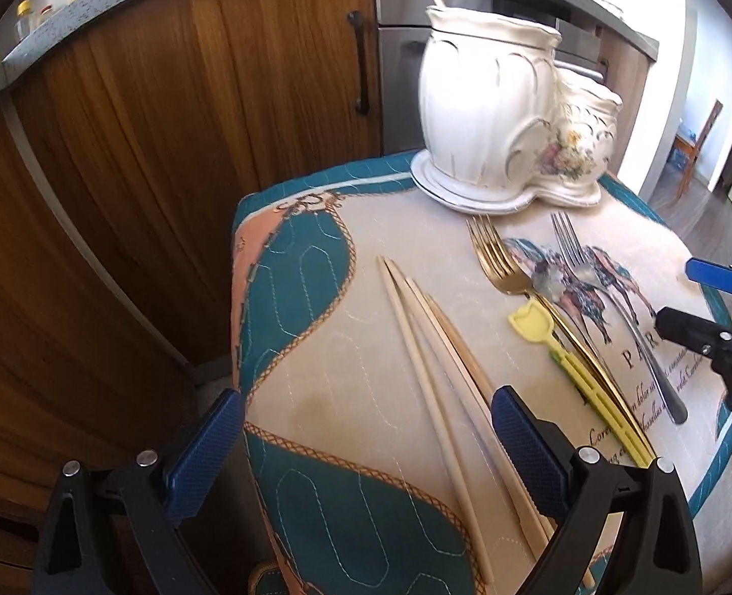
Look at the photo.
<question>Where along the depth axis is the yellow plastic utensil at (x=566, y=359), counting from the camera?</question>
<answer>142mm</answer>
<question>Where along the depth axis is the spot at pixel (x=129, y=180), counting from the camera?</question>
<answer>290mm</answer>
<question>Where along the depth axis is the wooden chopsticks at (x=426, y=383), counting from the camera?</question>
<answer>145mm</answer>
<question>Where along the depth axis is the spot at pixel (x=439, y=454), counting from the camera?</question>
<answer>125mm</answer>
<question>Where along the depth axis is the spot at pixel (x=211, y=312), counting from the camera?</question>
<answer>514mm</answer>
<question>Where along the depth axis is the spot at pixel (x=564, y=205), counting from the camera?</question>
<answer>221mm</answer>
